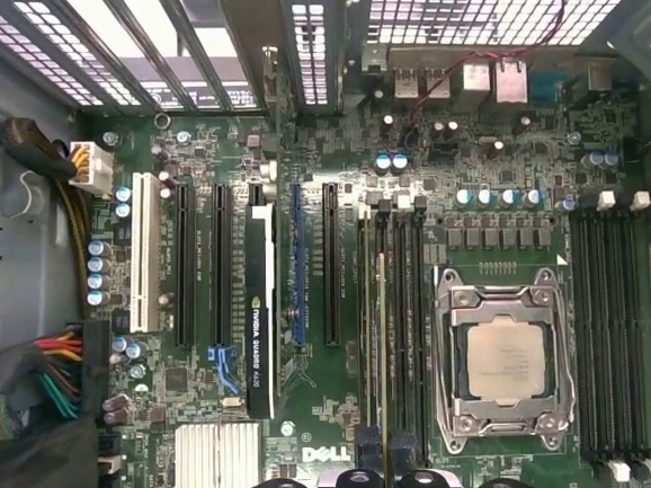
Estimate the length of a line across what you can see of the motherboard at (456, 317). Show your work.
Actual size ≈ 30.5 cm
Opposite edges: (112, 323), (650, 315)
Apparent size = sqrt((650 - 112)^2 + (323 - 315)^2) = 538 px
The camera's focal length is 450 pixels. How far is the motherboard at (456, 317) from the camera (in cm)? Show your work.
Distance = focal length * actual size / apparent size = 450 * 30.5 / 538 = 25.5 cm
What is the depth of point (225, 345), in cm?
24.3
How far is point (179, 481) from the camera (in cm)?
23.2
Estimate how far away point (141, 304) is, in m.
0.235
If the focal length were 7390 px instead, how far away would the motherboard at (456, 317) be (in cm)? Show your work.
Distance = focal length * actual size / apparent size = 7390 * 30.5 / 538 = 418.9 cm
